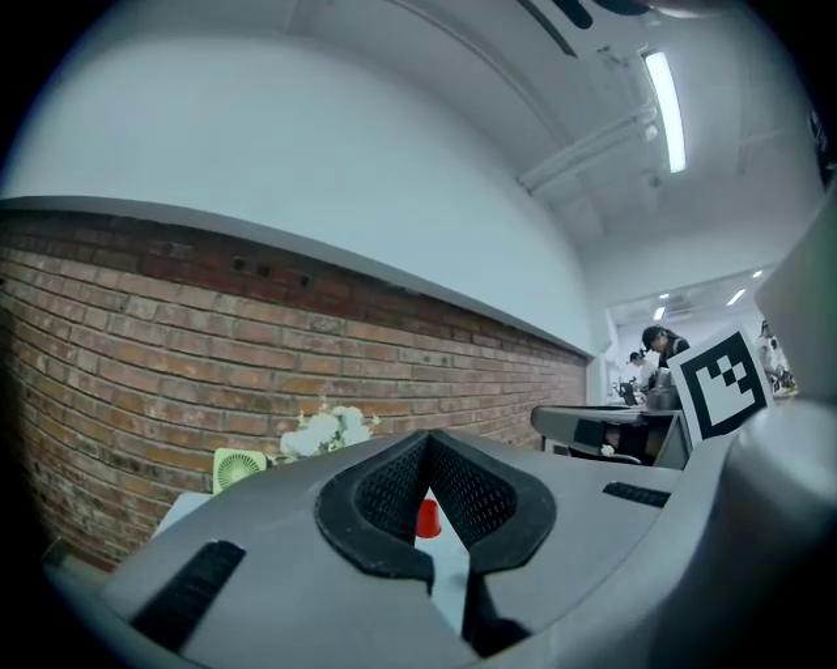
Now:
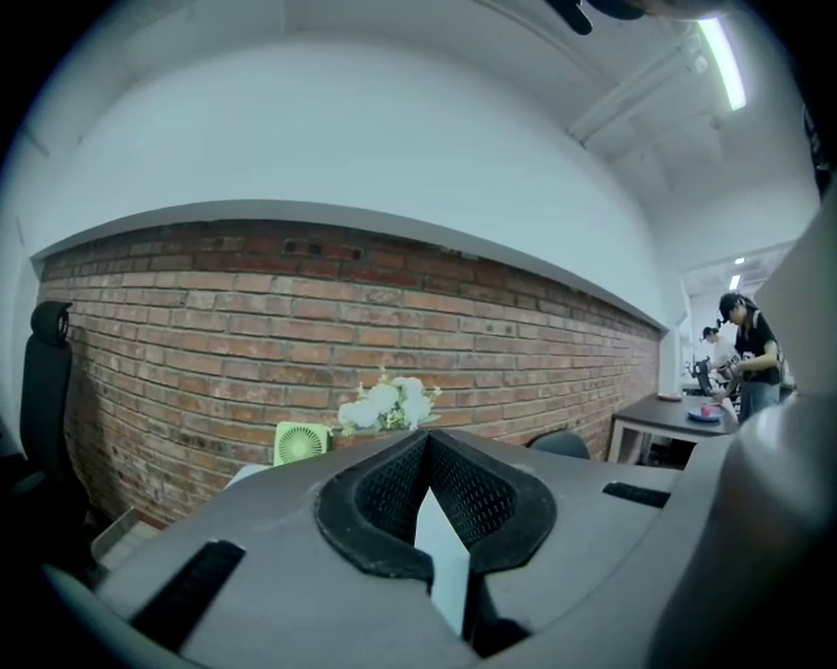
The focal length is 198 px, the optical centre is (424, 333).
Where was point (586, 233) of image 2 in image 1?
[519, 276]
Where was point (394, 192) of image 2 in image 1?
[348, 228]
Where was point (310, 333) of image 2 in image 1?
[251, 358]
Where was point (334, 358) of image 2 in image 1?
[273, 384]
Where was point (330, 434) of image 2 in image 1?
[272, 462]
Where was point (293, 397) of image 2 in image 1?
[231, 423]
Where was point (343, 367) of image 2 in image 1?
[282, 394]
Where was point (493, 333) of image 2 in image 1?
[430, 364]
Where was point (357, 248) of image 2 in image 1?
[305, 275]
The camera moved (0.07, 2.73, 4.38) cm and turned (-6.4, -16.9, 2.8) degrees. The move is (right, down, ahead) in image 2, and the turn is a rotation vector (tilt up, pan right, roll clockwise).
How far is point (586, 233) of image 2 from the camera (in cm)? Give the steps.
Match in image 1: (519, 276)
Lens distortion: too large to triangulate
Depth by eye ≈ 69.7 cm
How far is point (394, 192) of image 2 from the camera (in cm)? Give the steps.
Match in image 1: (348, 228)
Lens distortion: too large to triangulate
Depth by eye ≈ 42.6 cm
